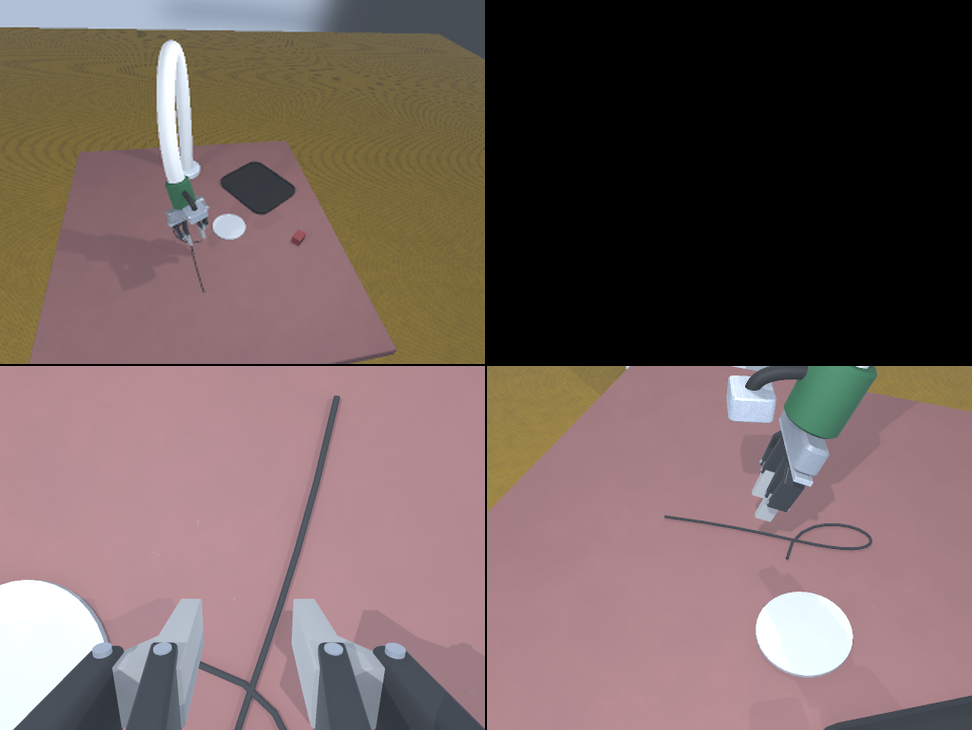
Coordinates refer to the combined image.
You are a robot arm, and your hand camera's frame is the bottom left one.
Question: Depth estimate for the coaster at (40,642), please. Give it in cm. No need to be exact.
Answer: 18 centimeters

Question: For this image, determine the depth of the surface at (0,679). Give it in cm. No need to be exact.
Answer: 18 centimeters

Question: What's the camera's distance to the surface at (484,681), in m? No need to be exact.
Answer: 0.16 meters

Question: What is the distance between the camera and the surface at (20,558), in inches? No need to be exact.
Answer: 7 inches

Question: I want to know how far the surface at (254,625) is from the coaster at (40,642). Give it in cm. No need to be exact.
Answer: 12 centimeters

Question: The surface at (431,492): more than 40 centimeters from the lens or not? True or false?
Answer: False

